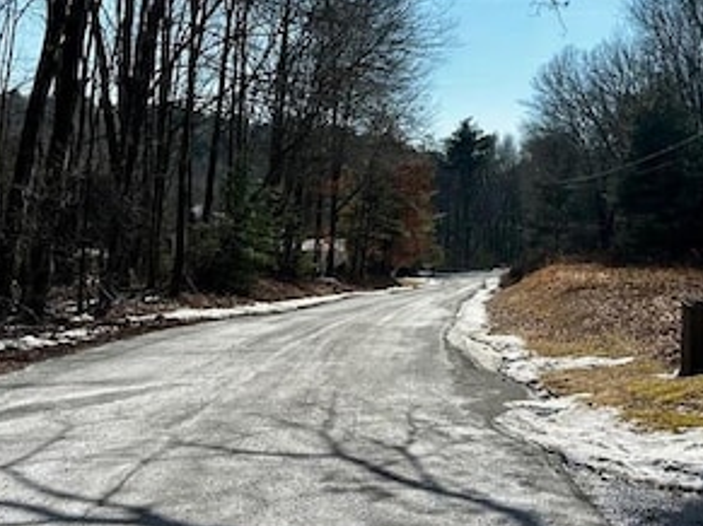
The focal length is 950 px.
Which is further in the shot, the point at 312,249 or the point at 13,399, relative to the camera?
the point at 312,249

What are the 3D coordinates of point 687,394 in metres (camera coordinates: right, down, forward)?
(2.70, 1.06, 7.64)

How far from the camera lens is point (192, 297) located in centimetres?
2860

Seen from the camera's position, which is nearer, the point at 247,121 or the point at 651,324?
the point at 651,324

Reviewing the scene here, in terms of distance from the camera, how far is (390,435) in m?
7.01

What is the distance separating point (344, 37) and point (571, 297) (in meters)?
18.4

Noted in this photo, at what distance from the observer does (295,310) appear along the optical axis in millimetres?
28594

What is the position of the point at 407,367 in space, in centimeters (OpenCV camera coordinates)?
(70, 132, 1193)

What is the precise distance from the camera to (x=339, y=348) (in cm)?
1448

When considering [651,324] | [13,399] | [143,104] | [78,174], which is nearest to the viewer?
[13,399]

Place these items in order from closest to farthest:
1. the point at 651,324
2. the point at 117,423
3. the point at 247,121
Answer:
the point at 117,423
the point at 651,324
the point at 247,121

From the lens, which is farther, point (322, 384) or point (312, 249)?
point (312, 249)

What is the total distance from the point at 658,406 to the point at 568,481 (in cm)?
217

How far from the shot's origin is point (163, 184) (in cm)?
3030

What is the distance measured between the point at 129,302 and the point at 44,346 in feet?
33.0

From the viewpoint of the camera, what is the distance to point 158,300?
26445 mm

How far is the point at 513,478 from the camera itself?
5673 mm

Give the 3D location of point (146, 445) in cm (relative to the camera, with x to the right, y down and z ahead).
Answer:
(-140, 124, 649)

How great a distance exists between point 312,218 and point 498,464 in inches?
2013

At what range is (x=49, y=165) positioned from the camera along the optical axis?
18276 millimetres

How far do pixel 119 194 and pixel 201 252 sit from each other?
10288 millimetres

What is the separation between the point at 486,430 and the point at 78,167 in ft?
59.5

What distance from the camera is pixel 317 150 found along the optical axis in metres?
47.6
